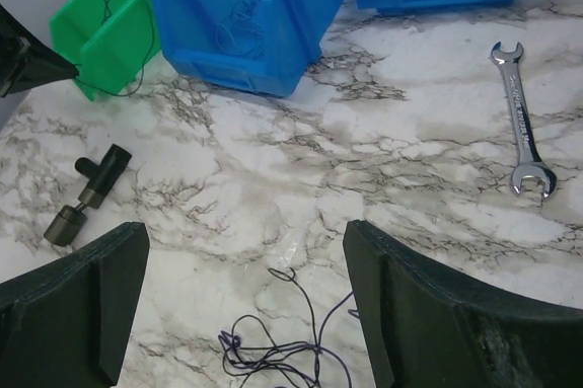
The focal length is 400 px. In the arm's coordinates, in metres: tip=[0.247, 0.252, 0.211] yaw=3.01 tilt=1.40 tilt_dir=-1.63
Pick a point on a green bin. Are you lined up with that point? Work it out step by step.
Green bin: at (111, 43)
Spot straight below the gripper: (347, 319)
Error right in the picture ~ -0.237 m
Error up in the picture ~ 0.327 m
Picture right, in the arm's axes = (cos(yaw), sin(yaw)) = (cos(3.01), sin(3.01)) = (-0.991, 0.131)
Picture up, in the arm's axes = (-sin(yaw), cos(yaw)) = (-0.131, -0.991)
Move = error right * picture right + error up * picture up = -0.237 * (-0.991, 0.131) + 0.327 * (-0.131, -0.991) = (0.192, -0.355) m
New position = tip + move = (0.247, 0.252) + (0.192, -0.355) = (0.439, -0.103) m
Distance to move = sqrt(0.192**2 + (-0.355)**2) = 0.404 m
Lined up (within 0.02 m)? 0.404 >= 0.02, so no
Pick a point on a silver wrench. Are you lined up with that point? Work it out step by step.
Silver wrench: at (532, 167)
Spot straight below the gripper: (347, 319)
Error right in the picture ~ 0.155 m
Error up in the picture ~ 0.097 m
Picture right, in the arm's axes = (cos(yaw), sin(yaw)) = (cos(3.01), sin(3.01)) = (-0.991, 0.131)
Picture up, in the arm's axes = (-sin(yaw), cos(yaw)) = (-0.131, -0.991)
Move = error right * picture right + error up * picture up = 0.155 * (-0.991, 0.131) + 0.097 * (-0.131, -0.991) = (-0.166, -0.076) m
New position = tip + move = (0.247, 0.252) + (-0.166, -0.076) = (0.081, 0.176) m
Distance to move = sqrt((-0.166)**2 + (-0.076)**2) = 0.183 m
Lined up (within 0.02 m)? 0.183 >= 0.02, so no
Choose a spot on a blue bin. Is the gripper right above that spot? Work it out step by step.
Blue bin: at (245, 4)
Spot straight below the gripper: (347, 319)
Error right in the picture ~ -0.079 m
Error up in the picture ~ 0.379 m
Picture right, in the arm's axes = (cos(yaw), sin(yaw)) = (cos(3.01), sin(3.01)) = (-0.991, 0.131)
Picture up, in the arm's axes = (-sin(yaw), cos(yaw)) = (-0.131, -0.991)
Move = error right * picture right + error up * picture up = -0.079 * (-0.991, 0.131) + 0.379 * (-0.131, -0.991) = (0.029, -0.386) m
New position = tip + move = (0.247, 0.252) + (0.029, -0.386) = (0.276, -0.134) m
Distance to move = sqrt(0.029**2 + (-0.386)**2) = 0.387 m
Lined up (within 0.02 m)? 0.387 >= 0.02, so no
